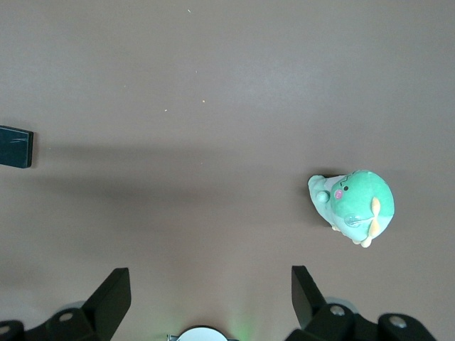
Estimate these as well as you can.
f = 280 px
the plush toy near (x=354, y=202) L/R of the jaws - right
fingertip approach offset of the plush toy near (x=354, y=202) - 29 cm
